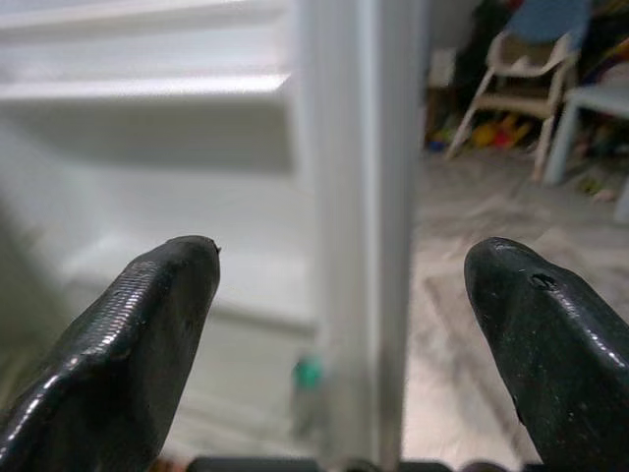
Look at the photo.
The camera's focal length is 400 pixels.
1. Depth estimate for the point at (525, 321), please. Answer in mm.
Approx. 78 mm.
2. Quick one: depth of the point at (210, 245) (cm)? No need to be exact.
Approx. 9 cm.
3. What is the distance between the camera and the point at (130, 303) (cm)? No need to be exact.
Approx. 7 cm.
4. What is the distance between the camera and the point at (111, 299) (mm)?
Approx. 67 mm.
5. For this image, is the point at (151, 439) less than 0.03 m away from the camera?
Nope.
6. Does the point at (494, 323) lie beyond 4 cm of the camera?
Yep.
